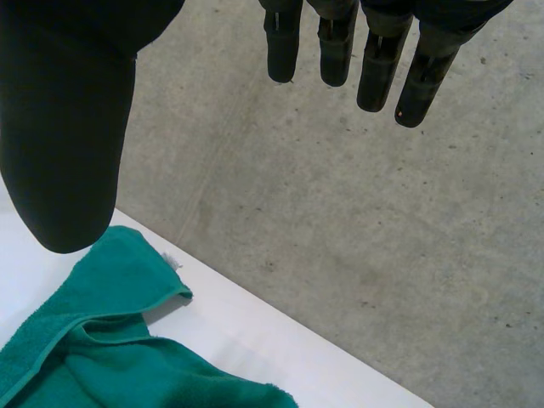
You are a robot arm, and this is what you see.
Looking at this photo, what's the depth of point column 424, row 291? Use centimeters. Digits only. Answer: 63.3
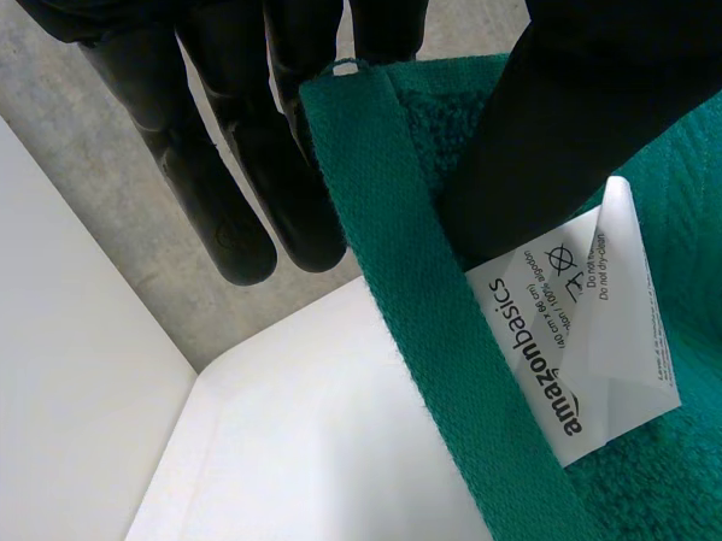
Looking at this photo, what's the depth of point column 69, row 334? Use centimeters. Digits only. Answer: 45.4
